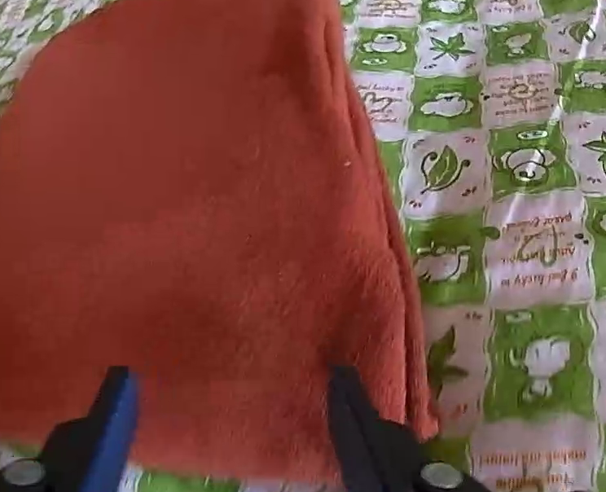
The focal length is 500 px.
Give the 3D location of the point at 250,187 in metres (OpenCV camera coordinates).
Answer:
(-0.021, -0.024, 0.202)

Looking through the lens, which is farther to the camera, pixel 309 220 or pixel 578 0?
pixel 578 0

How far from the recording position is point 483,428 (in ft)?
0.52

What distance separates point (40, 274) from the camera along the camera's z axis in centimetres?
19.6

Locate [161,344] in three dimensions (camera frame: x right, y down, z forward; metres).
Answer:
(-0.051, 0.036, 0.176)

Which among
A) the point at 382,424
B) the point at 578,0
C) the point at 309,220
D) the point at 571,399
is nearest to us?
the point at 382,424

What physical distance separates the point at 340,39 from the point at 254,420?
19.4cm

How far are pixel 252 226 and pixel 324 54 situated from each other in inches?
3.98

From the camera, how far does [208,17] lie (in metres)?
0.30

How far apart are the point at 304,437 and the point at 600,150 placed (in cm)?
18.2

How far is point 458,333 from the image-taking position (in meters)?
0.19

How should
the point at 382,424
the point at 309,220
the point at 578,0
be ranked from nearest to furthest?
the point at 382,424, the point at 309,220, the point at 578,0

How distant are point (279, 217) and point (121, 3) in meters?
0.28

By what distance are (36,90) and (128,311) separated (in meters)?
0.22

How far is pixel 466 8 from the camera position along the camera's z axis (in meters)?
0.30

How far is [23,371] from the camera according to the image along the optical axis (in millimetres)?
179

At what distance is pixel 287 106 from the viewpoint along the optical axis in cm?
22.2

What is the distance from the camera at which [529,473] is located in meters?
0.14

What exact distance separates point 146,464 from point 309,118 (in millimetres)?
157

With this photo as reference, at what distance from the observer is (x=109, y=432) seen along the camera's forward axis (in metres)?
0.09

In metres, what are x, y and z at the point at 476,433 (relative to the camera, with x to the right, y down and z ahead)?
(0.061, 0.063, 0.158)

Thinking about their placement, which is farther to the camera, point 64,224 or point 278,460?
point 64,224

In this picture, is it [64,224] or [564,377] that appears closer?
[564,377]
